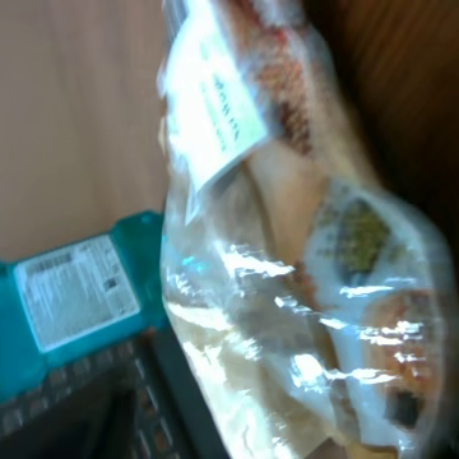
Query: What's the lateral misalignment of the white label at (x=77, y=293) relative to the jaws in centimeters? Answer in JSON. Use signs: + is left.
Result: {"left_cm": 11.3}
Query: how far forward along the tool axis is the white label at (x=77, y=293) relative to the finger tips
(Unit: centimeters) Answer in JSON.
Result: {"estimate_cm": 12.1}
